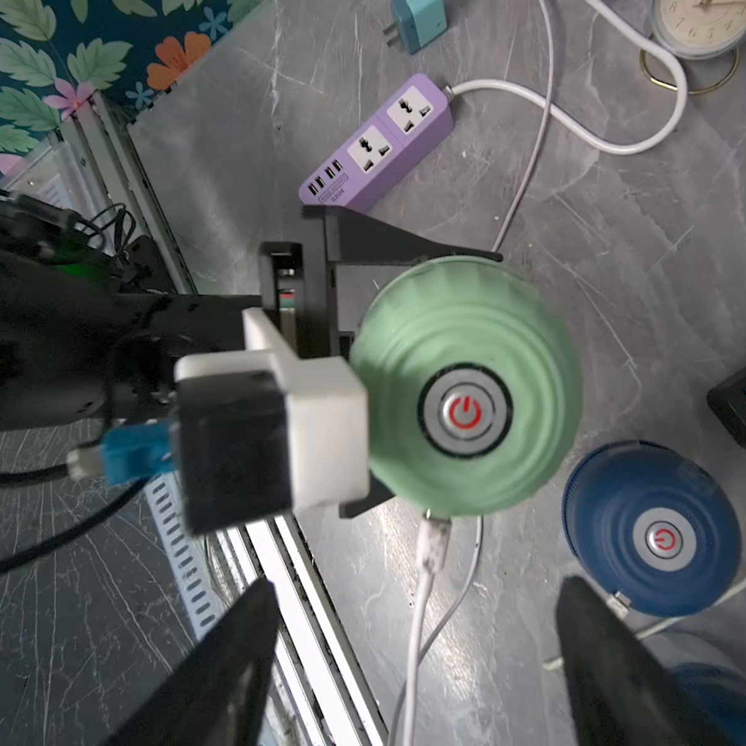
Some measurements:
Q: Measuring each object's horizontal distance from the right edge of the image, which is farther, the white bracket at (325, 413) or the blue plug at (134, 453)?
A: the blue plug
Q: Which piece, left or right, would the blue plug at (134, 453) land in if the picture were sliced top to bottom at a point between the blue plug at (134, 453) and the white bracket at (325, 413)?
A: left
